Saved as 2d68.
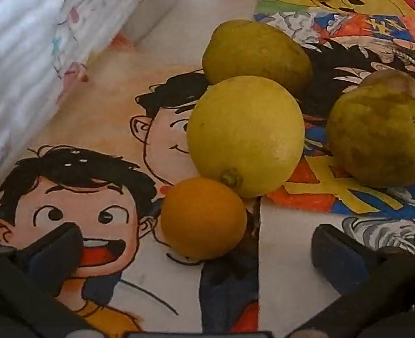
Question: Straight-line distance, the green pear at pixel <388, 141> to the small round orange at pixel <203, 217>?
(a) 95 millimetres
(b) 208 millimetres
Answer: (a) 95 millimetres

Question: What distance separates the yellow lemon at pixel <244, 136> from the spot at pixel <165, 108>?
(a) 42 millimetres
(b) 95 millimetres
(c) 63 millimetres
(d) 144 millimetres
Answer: (b) 95 millimetres

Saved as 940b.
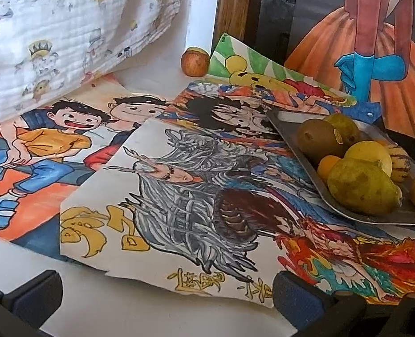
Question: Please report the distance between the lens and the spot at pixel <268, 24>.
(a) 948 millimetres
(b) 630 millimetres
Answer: (a) 948 millimetres

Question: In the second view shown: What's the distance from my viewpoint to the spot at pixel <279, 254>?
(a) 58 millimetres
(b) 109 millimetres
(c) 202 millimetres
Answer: (c) 202 millimetres

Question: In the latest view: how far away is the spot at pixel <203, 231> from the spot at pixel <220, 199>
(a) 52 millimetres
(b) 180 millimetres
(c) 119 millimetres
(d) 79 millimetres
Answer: (a) 52 millimetres

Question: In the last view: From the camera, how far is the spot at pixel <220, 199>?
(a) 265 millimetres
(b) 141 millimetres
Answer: (a) 265 millimetres

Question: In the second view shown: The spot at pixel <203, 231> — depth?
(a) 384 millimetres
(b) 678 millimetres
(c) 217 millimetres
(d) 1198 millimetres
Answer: (c) 217 millimetres

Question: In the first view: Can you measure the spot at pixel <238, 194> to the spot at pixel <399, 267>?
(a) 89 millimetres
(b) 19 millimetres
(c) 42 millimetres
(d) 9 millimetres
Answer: (a) 89 millimetres

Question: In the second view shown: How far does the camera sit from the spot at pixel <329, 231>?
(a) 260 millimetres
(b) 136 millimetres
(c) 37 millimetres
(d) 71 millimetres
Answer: (a) 260 millimetres

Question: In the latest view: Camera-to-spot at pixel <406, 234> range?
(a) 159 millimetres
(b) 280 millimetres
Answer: (b) 280 millimetres

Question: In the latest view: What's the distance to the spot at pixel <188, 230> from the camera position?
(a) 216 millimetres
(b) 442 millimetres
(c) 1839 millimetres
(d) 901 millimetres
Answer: (a) 216 millimetres

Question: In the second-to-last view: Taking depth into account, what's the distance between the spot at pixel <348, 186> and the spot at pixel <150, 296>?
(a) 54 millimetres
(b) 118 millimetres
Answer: (b) 118 millimetres

